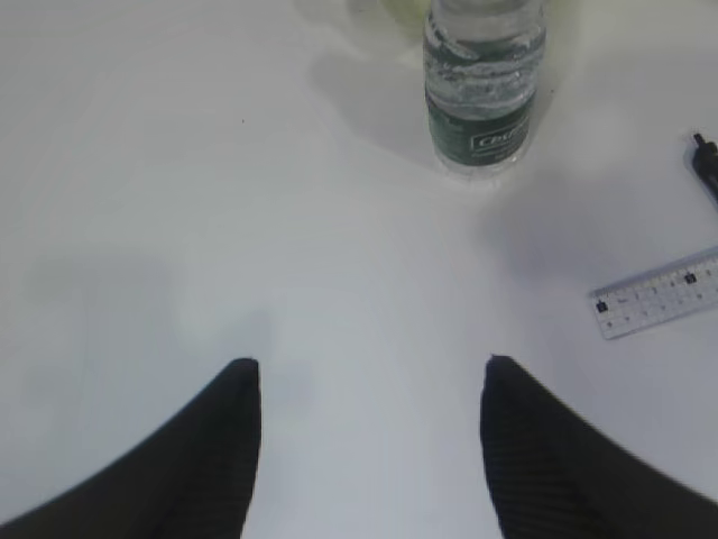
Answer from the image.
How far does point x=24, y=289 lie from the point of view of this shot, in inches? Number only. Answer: 16.1
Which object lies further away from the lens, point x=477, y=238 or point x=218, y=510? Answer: point x=477, y=238
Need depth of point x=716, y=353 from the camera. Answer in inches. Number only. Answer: 12.2
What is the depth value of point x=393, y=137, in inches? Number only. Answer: 15.2
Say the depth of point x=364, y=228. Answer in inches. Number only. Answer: 14.6
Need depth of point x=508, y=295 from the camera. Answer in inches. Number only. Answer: 13.4
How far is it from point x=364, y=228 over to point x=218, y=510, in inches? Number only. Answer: 11.3
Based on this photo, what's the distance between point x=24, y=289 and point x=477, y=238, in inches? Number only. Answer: 13.0
